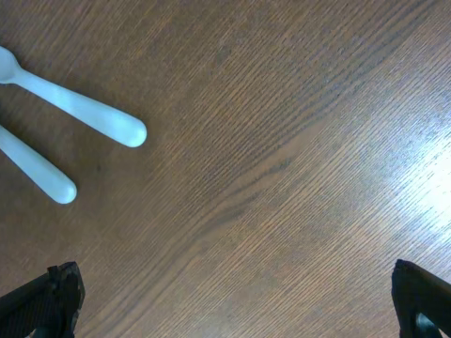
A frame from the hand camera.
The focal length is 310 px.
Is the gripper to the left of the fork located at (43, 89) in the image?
no
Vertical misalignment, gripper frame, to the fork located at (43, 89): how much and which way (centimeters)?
3.1 centimeters up
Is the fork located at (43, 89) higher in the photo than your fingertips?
yes
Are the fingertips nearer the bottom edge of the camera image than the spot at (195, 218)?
yes
